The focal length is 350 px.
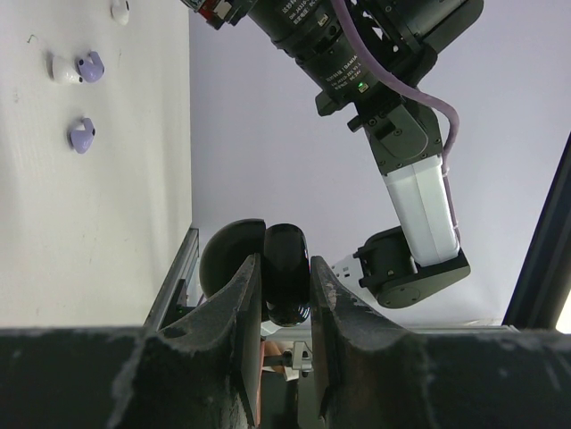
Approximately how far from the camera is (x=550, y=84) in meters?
0.812

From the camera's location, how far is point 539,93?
2.681 ft

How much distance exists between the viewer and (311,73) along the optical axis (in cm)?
26.0

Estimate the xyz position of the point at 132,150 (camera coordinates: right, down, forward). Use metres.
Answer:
(-0.170, -0.068, 0.372)

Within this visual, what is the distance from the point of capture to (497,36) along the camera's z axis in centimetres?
76.2

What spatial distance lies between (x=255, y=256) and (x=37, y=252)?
0.517ft

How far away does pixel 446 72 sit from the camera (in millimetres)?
779

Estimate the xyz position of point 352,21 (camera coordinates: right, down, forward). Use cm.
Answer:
(4.2, -13.2, 23.7)

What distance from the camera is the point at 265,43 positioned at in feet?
2.371

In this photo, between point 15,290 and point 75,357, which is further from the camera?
point 15,290

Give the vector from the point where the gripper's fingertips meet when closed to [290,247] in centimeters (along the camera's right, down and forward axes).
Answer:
(0.2, -0.6, -0.6)

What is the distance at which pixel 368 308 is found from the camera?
9.0 centimetres

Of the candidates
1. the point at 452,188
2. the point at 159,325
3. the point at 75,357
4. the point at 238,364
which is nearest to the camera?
the point at 75,357

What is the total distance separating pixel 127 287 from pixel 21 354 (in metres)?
0.377

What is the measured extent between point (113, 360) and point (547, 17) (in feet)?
3.382

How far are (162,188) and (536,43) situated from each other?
86.0 centimetres

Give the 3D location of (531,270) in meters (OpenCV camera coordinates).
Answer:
(1.641, 0.386, 2.351)

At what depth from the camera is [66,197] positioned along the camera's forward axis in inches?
9.40

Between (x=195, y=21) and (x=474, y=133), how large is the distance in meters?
0.678

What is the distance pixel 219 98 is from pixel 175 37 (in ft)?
0.703

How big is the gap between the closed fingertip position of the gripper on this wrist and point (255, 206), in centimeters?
70.3

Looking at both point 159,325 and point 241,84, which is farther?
point 241,84

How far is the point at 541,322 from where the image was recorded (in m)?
2.253

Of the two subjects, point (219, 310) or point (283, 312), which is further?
point (283, 312)

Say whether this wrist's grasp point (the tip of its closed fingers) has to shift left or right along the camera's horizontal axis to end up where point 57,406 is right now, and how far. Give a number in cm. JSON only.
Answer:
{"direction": "left", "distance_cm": 1.8}

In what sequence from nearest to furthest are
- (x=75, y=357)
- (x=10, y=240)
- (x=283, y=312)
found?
1. (x=75, y=357)
2. (x=283, y=312)
3. (x=10, y=240)

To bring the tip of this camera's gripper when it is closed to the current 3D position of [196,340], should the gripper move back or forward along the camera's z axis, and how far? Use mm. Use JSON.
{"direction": "back", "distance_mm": 85}
